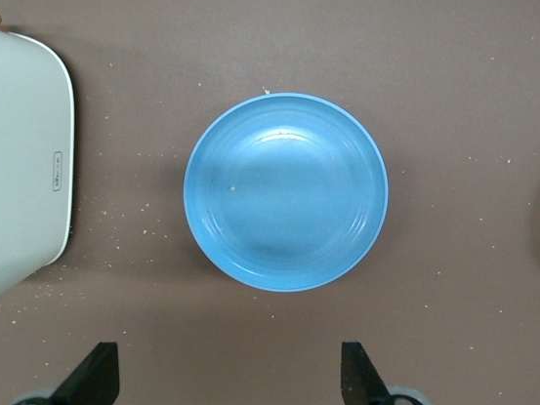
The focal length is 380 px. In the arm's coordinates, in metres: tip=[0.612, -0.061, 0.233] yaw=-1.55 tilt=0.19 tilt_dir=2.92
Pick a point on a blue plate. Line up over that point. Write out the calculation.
Blue plate: at (287, 183)
Going straight down, the gripper lands at: (255, 206)
Gap right in the picture ≈ 0.033 m
Gap up in the picture ≈ 0.023 m
Picture right, in the arm's axes = (cos(yaw), sin(yaw)) = (cos(-1.55), sin(-1.55)) = (0.021, -1.000)
Picture up, in the arm's axes = (-sin(yaw), cos(yaw)) = (1.000, 0.021)
Move = gap right * picture right + gap up * picture up = 0.033 * (0.021, -1.000) + 0.023 * (1.000, 0.021) = (0.024, -0.033) m
Target = tip + move = (0.612, -0.061) + (0.024, -0.033) = (0.636, -0.094) m
Length of the move = sqrt(0.024^2 + (-0.033)^2) = 0.041 m
Lined up already (within 0.02 m)? 0.041 >= 0.02, so no
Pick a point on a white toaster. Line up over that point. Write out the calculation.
White toaster: at (5, 86)
Going straight down, the gripper lands at: (255, 206)
Gap right in the picture ≈ -0.174 m
Gap up in the picture ≈ 0.120 m
Picture right, in the arm's axes = (cos(yaw), sin(yaw)) = (cos(-1.55), sin(-1.55)) = (0.021, -1.000)
Picture up, in the arm's axes = (-sin(yaw), cos(yaw)) = (1.000, 0.021)
Move = gap right * picture right + gap up * picture up = -0.174 * (0.021, -1.000) + 0.120 * (1.000, 0.021) = (0.116, 0.177) m
Target = tip + move = (0.612, -0.061) + (0.116, 0.177) = (0.728, 0.116) m
Length of the move = sqrt(0.116^2 + 0.177^2) = 0.212 m
Lined up already (within 0.02 m)? 0.212 >= 0.02, so no
